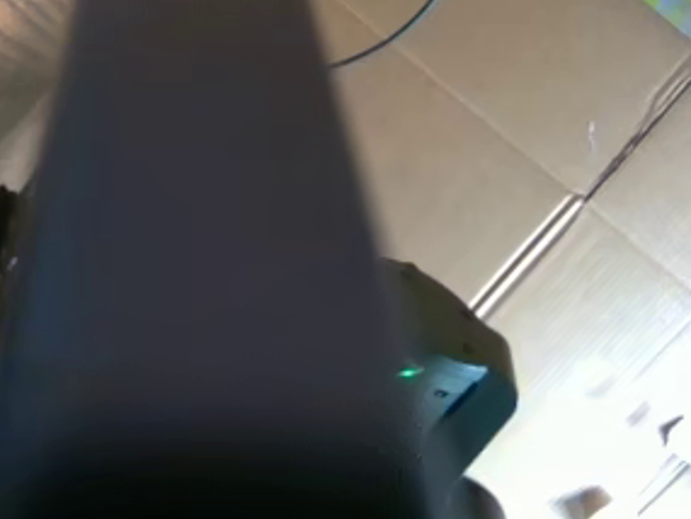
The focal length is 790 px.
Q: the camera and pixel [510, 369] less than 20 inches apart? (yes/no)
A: Yes.
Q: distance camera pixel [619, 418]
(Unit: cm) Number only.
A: 107.0
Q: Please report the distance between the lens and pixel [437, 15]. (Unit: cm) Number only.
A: 95.6
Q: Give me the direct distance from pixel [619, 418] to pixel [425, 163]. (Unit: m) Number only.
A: 0.401
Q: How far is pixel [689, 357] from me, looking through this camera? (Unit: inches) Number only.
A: 41.8
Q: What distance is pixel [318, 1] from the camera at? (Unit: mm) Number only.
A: 936
